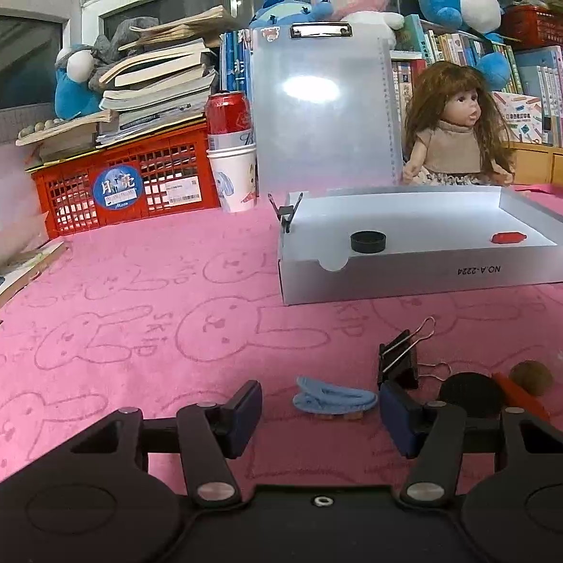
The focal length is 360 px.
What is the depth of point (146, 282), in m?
0.316
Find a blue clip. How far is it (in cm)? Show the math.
Position in the image: (333, 400)
Opposite edges: (297, 393), (371, 409)
Size in pixels = sqrt((371 - 297)^2 + (409 - 393)^2) = 76 px
True size: about 3.8 cm
Distance from the camera = focal length * true size / size in pixels = 360 * 3.8 / 76 = 18.0 cm
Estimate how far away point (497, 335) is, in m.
0.212
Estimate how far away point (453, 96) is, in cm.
44.3
